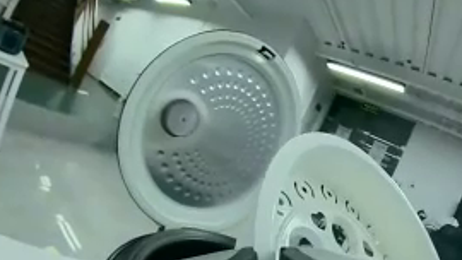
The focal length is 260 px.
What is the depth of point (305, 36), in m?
3.76
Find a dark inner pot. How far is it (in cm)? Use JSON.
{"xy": [161, 252], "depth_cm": 26.1}
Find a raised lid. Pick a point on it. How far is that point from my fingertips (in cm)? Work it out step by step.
Where the fingertips would meet: at (284, 241), depth: about 11.0 cm
Raised lid: at (216, 132), depth: about 32.8 cm
Forward = object depth - fingertip depth = 32.8 - 11.0 = 21.8 cm
Right of the fingertips: about -7.3 cm
Down from the fingertips: about -4.0 cm
Distance = sqrt(forward^2 + right^2 + down^2) = sqrt(21.8^2 + (-7.3)^2 + (-4.0)^2) = 23.3 cm
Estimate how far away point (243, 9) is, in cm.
382.7
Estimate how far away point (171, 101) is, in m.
0.28
